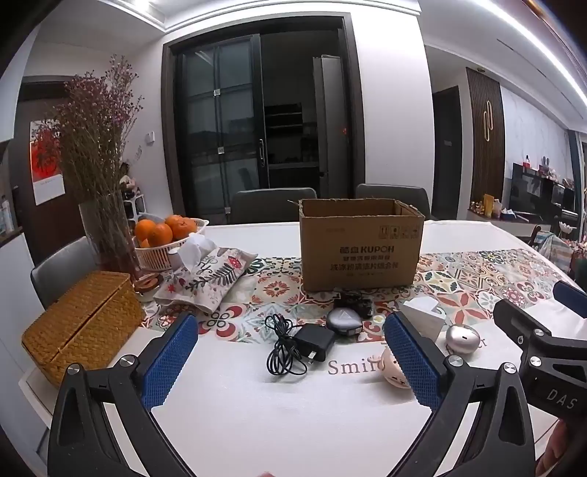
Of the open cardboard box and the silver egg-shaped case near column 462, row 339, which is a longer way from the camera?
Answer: open cardboard box
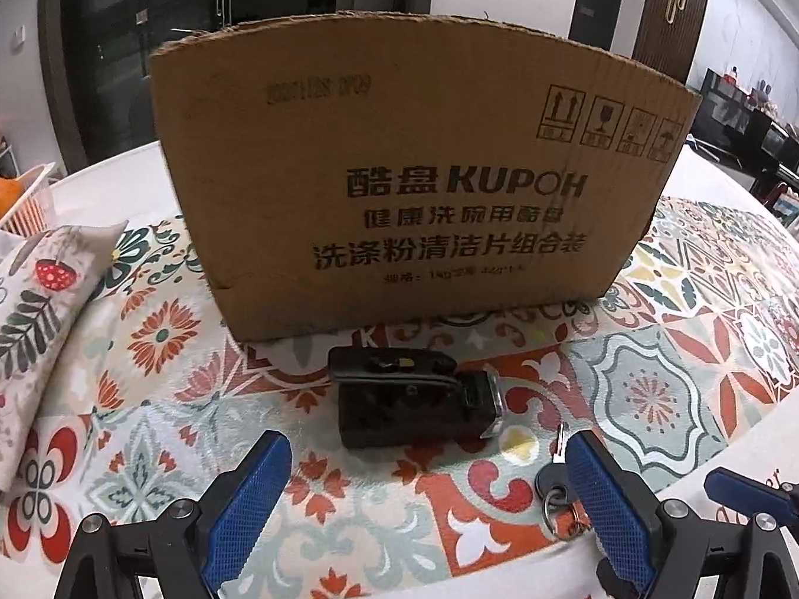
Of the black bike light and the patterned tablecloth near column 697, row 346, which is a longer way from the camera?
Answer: patterned tablecloth
